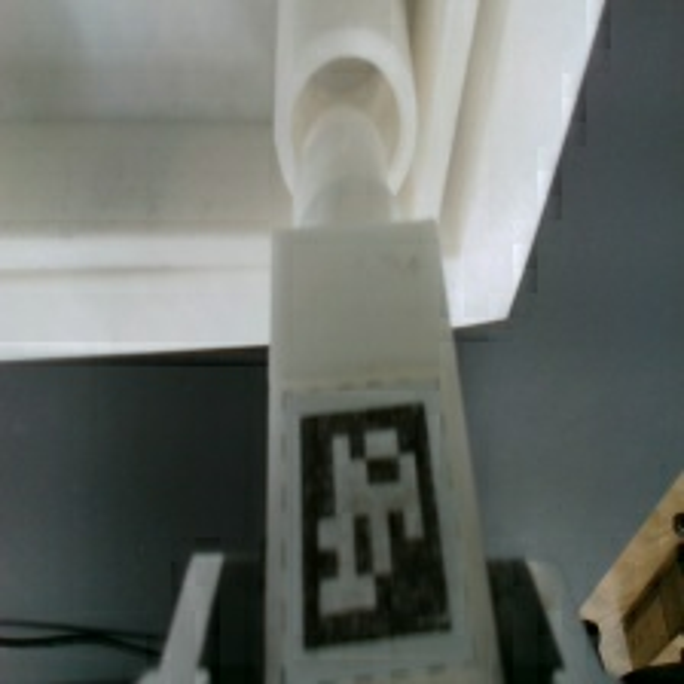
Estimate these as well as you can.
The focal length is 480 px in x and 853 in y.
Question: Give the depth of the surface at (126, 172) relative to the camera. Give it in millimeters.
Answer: about 132 mm

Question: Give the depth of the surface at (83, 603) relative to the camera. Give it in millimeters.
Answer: about 311 mm

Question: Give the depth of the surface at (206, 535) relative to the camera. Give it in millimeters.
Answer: about 275 mm

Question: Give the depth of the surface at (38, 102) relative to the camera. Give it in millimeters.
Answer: about 134 mm

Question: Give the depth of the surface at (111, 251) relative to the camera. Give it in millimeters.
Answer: about 126 mm

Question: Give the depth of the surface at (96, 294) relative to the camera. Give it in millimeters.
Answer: about 132 mm

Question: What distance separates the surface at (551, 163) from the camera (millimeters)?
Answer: about 118 mm

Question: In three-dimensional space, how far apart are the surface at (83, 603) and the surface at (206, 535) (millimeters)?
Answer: about 101 mm

